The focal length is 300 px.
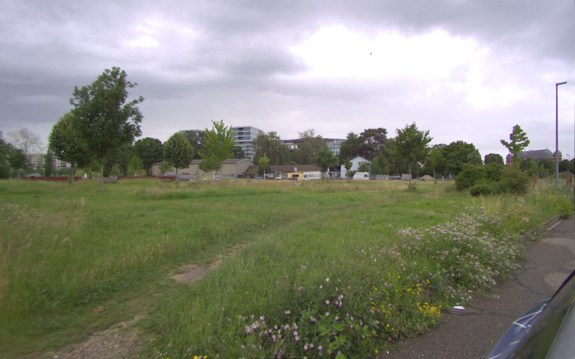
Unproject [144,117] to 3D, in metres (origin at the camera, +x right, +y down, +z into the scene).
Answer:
(-11.47, -4.66, 24.44)

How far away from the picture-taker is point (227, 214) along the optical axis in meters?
9.68

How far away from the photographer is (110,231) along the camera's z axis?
6911 millimetres

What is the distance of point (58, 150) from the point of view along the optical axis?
3118 cm

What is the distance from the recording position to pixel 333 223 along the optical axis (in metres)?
8.02

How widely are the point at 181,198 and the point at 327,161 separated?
35432mm

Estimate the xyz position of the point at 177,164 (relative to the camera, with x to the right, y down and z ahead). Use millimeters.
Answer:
(-15719, -1584, 44092)

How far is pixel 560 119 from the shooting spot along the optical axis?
22.0 metres

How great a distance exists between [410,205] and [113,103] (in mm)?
20823

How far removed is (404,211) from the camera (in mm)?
10214

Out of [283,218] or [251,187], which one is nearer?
[283,218]

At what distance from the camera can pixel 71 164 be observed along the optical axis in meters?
32.3

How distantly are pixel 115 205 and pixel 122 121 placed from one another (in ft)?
34.3

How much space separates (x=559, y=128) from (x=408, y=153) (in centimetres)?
1087

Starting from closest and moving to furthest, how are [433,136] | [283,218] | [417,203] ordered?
[283,218] → [417,203] → [433,136]

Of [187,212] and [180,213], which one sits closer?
[180,213]

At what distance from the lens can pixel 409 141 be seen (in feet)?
75.1

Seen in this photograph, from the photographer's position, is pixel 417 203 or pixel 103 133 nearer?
pixel 417 203

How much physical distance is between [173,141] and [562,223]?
4358cm

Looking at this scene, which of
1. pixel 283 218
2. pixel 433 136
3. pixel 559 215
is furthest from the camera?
pixel 433 136

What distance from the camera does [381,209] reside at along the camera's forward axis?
10.2 m

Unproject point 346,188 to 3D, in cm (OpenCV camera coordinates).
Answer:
(550, 108, 2604)

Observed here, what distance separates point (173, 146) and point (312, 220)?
4058 centimetres
